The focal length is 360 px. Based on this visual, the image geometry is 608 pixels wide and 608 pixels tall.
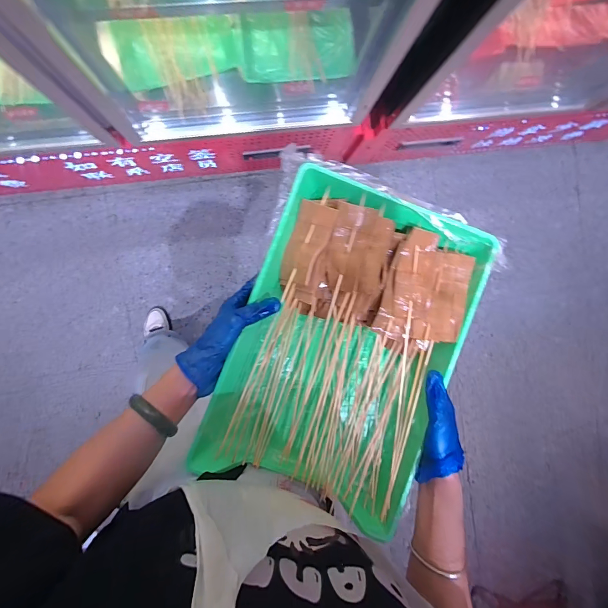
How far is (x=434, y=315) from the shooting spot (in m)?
0.434

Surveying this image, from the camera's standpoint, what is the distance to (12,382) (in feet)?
4.122

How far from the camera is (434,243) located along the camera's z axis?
17.68 inches

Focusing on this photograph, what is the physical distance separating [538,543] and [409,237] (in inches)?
64.78

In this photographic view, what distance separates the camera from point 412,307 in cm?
43.9

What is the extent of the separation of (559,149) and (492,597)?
173.1 centimetres

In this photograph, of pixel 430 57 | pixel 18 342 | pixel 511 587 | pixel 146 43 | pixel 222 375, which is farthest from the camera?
pixel 511 587

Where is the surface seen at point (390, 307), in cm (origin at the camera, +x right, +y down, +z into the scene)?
(10.6, 0.5, 44.2)

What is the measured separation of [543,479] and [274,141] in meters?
1.632

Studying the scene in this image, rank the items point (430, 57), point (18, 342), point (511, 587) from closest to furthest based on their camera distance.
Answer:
point (430, 57), point (18, 342), point (511, 587)

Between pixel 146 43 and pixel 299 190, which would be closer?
pixel 299 190

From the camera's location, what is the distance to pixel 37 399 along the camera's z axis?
1.254 meters

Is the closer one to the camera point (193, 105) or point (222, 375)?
point (222, 375)

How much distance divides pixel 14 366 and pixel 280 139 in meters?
1.178

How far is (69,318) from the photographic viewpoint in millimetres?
1252

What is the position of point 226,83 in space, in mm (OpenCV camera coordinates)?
(-187, -533, 870)

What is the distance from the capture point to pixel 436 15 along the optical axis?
672mm

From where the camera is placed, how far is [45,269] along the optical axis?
124.7cm

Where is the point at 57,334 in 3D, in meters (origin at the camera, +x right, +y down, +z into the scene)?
(-0.851, 0.106, 1.246)

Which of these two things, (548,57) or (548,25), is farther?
(548,57)

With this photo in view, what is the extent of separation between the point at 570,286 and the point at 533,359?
1.022 feet

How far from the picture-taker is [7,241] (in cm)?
124.0

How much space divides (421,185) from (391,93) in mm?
538
